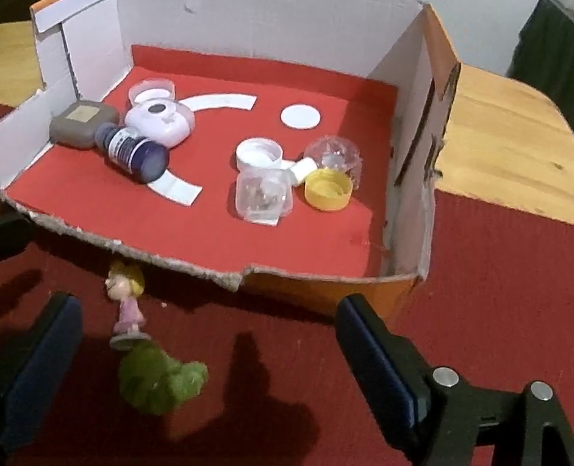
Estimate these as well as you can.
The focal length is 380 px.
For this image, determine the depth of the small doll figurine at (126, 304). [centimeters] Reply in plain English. From where the picture was taken, the small doll figurine at (126, 304) is about 17.8 centimeters away.
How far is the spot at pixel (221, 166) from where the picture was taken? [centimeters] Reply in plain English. The distance between the lens and the spot at pixel (221, 166) is 25.7 centimeters.
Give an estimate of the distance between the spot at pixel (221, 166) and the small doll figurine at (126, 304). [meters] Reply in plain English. distance from the spot at pixel (221, 166) to the small doll figurine at (126, 304) is roughly 0.120 meters
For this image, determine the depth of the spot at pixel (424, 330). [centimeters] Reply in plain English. Measured from the camera, the spot at pixel (424, 330) is 19.8 centimeters away.
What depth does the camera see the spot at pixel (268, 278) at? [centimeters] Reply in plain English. The depth of the spot at pixel (268, 278) is 15.3 centimeters.
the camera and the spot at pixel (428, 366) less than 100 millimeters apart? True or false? True
